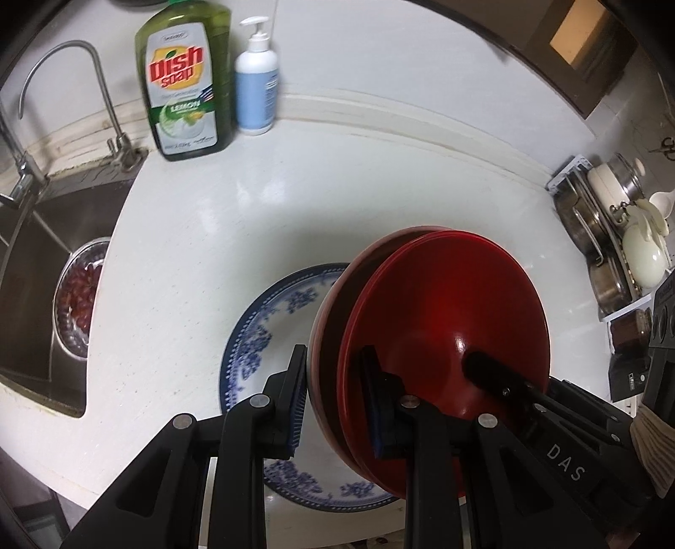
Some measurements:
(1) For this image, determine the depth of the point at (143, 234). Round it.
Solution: Looks like 23 cm.
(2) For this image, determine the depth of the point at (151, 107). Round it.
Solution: Looks like 19 cm.
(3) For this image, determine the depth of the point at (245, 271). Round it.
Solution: Looks like 24 cm.
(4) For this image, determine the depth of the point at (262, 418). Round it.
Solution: Looks like 7 cm.
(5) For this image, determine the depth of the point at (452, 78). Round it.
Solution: Looks like 29 cm.
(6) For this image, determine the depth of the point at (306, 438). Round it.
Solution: Looks like 18 cm.
